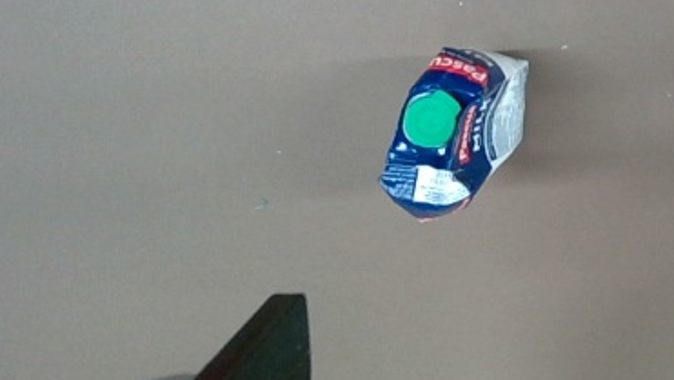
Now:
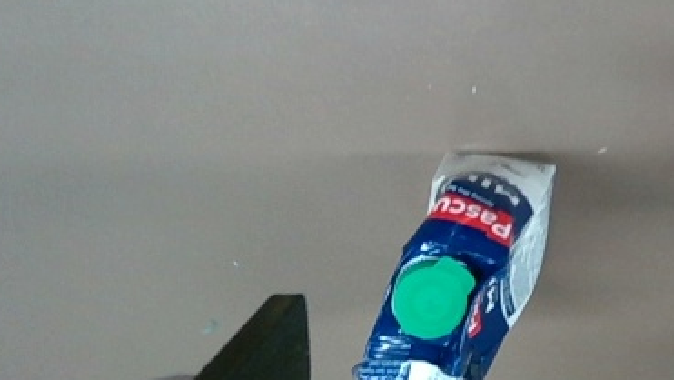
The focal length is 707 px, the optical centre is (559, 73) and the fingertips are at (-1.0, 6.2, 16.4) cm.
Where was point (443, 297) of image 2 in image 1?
[438, 118]
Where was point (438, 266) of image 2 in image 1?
[434, 97]
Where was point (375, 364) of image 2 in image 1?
[393, 169]
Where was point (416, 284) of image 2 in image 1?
[419, 109]
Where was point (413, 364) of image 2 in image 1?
[420, 168]
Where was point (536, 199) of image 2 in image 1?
[509, 73]
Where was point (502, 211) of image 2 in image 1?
[479, 66]
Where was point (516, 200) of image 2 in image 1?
[491, 64]
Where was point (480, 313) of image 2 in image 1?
[466, 133]
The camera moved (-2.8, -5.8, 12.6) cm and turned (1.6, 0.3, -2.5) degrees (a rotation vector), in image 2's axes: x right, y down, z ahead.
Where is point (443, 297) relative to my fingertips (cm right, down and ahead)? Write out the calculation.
In image 1: (438, 118)
Lens distortion: small
Without the rotation = (438, 118) rotated by (-1.6, -0.3, 2.5) degrees = (432, 132)
Disparity in y = 132 - 297 = -165 px
Pixels from centre = 132 - 73 = 59 px
Depth = (focal length × move down - pixels from centre × move ahead) / disparity = (707 × (-5.8) - 59 × 12.6) / (-165) = (-4100.6 - 743.4) / (-165) = -4844 / (-165) = 29.4 cm
Right of the camera = (x - centre x) × depth / focal length = (443 - 559) × 29.4 / 707 = -4.8 cm
Down from the camera = (y - centre y) × depth / focal length = (297 - 73) × 29.4 / 707 = 9.3 cm
Offset = (right, down, depth) - fingertips = (-4.8, 9.3, 29.4) - (-1.0, 6.2, 16.4) = (-3.8, 3.1, 13.0) cm
Between the fingers? no
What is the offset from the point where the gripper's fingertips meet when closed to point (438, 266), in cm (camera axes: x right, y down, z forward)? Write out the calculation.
In image 1: (434, 97)
Lens distortion: small
Without the rotation = (434, 97) rotated by (-1.6, -0.3, 2.5) degrees = (429, 111)
Disparity in y = 111 - 266 = -155 px
Pixels from centre = 111 - 73 = 38 px
Depth = (focal length × move down - pixels from centre × move ahead) / disparity = (707 × (-5.8) - 38 × 12.6) / (-155) = (-4100.6 - 478.8) / (-155) = -4579.4 / (-155) = 29.5 cm
Right of the camera = (x - centre x) × depth / focal length = (438 - 559) × 29.5 / 707 = -5.0 cm
Down from the camera = (y - centre y) × depth / focal length = (266 - 73) × 29.5 / 707 = 8.1 cm
Offset = (right, down, depth) - fingertips = (-5.0, 8.1, 29.5) - (-1.0, 6.2, 16.4) = (-4.0, 1.9, 13.1) cm
Between the fingers? no
